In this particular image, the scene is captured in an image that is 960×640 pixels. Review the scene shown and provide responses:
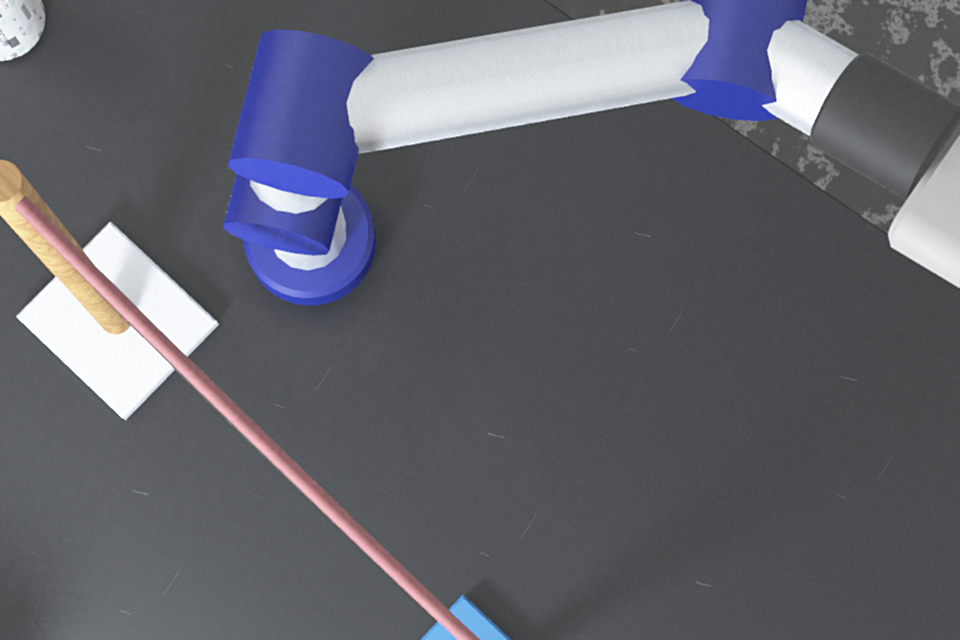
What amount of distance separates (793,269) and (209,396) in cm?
50.8

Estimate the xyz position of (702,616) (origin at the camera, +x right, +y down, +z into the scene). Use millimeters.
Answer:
(159, 211, 1666)

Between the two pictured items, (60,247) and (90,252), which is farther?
(90,252)

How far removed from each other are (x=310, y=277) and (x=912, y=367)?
0.442 m

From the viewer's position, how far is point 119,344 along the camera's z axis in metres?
1.692

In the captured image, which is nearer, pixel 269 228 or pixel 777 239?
pixel 269 228

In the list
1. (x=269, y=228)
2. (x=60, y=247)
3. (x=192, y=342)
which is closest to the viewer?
(x=60, y=247)

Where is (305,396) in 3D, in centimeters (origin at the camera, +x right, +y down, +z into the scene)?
(-12.7, 5.6, 169.9)

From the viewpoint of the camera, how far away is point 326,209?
1.521 meters

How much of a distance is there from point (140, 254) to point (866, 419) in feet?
1.775

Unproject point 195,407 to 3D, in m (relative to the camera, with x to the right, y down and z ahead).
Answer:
(-0.207, 0.064, 1.698)

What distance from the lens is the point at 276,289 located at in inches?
66.22

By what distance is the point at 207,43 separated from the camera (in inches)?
68.92

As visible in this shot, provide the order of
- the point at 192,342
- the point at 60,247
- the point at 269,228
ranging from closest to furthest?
the point at 60,247
the point at 269,228
the point at 192,342

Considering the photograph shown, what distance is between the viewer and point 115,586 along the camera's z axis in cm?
167.4

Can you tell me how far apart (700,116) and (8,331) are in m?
0.534

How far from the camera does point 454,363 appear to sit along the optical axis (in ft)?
5.585

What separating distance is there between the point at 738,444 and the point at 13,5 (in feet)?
1.991

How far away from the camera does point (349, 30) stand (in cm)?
175.1

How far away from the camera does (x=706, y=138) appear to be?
1733 millimetres

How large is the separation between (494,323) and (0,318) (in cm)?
36.2

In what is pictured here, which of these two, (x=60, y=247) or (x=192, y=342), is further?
(x=192, y=342)

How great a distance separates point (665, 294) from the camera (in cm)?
171.1
